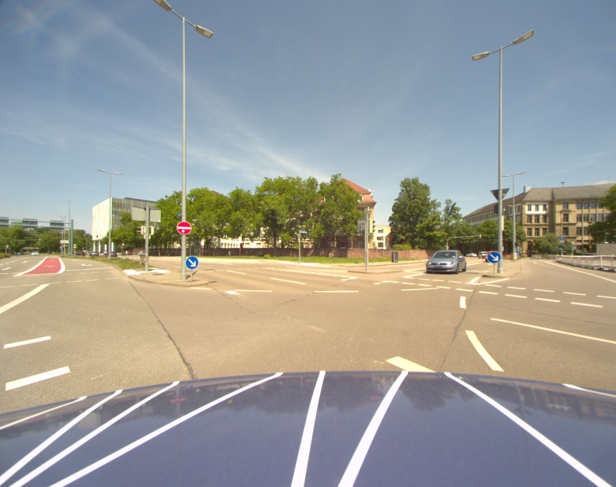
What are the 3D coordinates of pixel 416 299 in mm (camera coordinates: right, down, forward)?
(3365, 1713, 7275)

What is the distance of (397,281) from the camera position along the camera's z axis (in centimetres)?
1114

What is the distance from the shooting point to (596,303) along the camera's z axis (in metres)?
6.21

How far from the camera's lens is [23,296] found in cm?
995

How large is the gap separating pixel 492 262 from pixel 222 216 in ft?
177

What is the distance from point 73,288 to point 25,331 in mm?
7802

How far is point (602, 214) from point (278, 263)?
4280 inches

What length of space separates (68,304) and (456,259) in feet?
59.0

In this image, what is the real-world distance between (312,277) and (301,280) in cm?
106

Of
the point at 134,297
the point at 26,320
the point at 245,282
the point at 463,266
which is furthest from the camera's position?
the point at 463,266

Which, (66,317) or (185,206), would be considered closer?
(66,317)

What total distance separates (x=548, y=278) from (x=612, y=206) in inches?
3429

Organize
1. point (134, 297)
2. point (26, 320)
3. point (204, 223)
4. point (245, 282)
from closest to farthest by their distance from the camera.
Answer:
point (26, 320) → point (134, 297) → point (245, 282) → point (204, 223)

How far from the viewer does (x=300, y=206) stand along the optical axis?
56.8 meters

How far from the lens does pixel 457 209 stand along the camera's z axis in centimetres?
6018

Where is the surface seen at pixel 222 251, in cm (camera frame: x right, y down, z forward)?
(-2172, 209, 6452)

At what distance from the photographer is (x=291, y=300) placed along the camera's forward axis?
770 cm

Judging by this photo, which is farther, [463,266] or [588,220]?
[588,220]

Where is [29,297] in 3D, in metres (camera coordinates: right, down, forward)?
(-10.37, 2.03, 9.76)

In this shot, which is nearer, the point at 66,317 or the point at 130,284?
the point at 66,317

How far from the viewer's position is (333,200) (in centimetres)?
5750

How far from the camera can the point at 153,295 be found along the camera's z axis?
9.50 metres

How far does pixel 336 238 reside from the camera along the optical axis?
66.0 m
